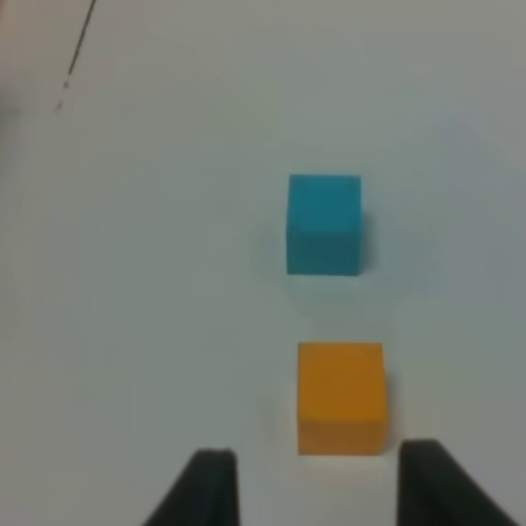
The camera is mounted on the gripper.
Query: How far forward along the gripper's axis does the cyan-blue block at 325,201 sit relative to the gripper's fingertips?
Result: 30.2 centimetres
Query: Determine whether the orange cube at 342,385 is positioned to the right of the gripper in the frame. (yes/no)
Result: yes
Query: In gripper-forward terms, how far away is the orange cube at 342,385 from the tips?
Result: 20.9 centimetres
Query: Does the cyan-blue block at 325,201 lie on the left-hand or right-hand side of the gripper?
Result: right
